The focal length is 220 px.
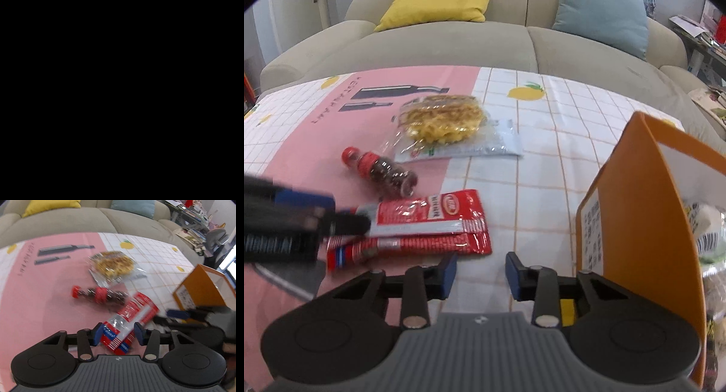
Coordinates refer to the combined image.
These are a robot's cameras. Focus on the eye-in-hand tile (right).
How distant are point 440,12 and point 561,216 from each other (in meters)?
0.864

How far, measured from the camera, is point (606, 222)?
0.129 m

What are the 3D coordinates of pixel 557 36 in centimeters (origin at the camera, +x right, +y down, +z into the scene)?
(27.6, -60.7, 62.4)

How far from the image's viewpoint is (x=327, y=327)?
44 millimetres

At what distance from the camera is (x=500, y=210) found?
0.648ft

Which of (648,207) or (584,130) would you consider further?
(584,130)

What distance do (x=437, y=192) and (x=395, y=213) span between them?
0.163ft

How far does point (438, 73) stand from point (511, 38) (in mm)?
353

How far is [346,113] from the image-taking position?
0.949ft

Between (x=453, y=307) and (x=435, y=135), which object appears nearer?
(x=453, y=307)

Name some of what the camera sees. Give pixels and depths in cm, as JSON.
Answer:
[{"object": "red cap", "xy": [349, 155], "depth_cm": 20.6}, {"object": "open orange box", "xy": [635, 226], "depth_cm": 9.4}, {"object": "beige sofa", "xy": [485, 48], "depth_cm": 46.6}]

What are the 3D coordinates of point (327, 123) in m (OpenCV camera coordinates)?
(-0.239, -0.124, 0.276)

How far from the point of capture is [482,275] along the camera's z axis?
16.3 cm

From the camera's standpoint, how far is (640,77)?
46.4 centimetres

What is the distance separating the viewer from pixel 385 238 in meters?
0.157

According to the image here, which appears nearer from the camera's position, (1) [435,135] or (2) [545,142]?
(1) [435,135]

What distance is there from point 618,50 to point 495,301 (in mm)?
1022

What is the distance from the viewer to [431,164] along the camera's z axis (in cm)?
22.7
